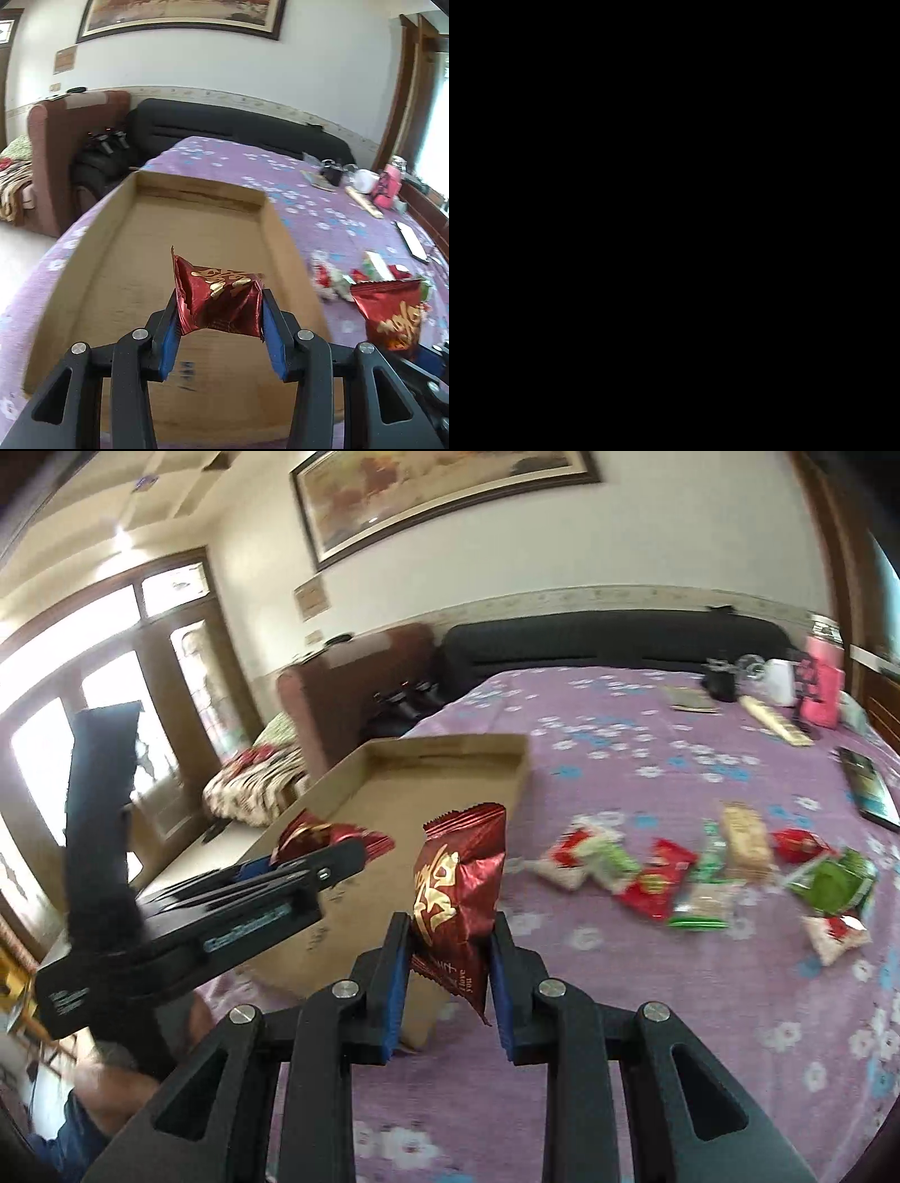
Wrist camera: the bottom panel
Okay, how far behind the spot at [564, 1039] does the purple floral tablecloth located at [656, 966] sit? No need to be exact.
The purple floral tablecloth located at [656, 966] is 93 millimeters farther back.
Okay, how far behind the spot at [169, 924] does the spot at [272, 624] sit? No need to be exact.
The spot at [272, 624] is 2172 millimeters farther back.
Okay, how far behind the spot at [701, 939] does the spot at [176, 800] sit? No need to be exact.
The spot at [176, 800] is 2091 millimeters farther back.
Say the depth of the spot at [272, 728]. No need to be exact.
Approximately 2311 millimeters.
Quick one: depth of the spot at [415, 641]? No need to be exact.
It's 1672 millimeters away.
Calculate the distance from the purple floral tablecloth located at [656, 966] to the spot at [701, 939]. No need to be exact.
That's roughly 37 millimeters.
